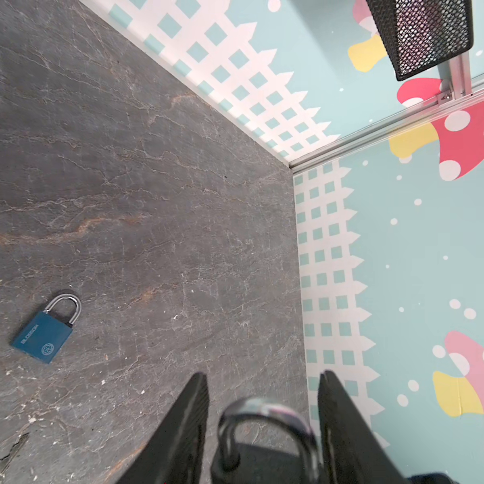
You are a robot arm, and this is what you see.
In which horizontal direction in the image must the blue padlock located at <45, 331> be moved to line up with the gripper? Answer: right
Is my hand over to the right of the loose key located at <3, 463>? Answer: yes
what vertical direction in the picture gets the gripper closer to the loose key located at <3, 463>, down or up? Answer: down
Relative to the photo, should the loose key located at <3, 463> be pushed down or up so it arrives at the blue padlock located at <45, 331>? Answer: up
